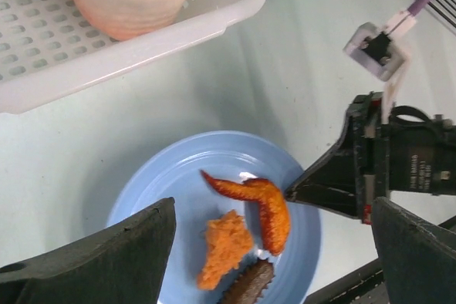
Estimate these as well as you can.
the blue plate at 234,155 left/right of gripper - left
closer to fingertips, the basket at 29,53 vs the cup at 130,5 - the cup
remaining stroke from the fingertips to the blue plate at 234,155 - 0.122 m
